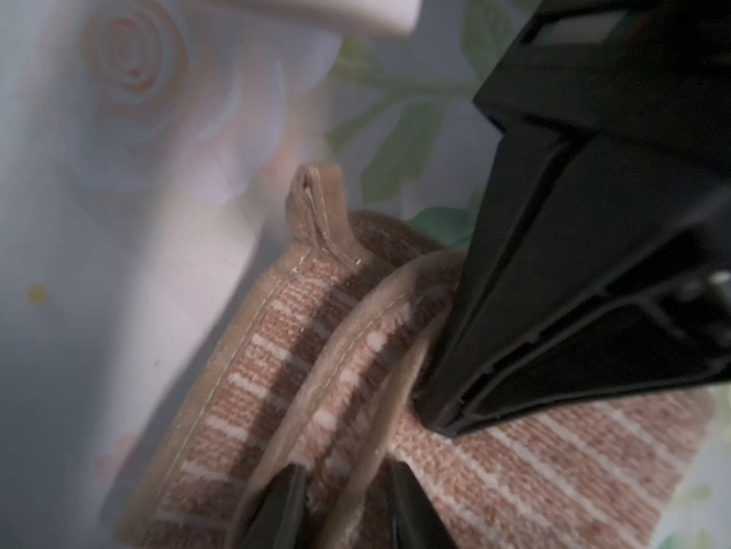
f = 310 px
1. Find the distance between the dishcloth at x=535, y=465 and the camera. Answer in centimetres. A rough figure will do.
9 cm
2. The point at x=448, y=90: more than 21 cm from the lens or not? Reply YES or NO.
NO
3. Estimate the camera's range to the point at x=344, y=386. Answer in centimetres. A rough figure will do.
9 cm
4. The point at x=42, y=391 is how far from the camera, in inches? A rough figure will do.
4 in
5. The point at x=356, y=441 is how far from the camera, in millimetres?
88 mm
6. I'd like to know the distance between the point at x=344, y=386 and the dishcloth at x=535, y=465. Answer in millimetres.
61 mm
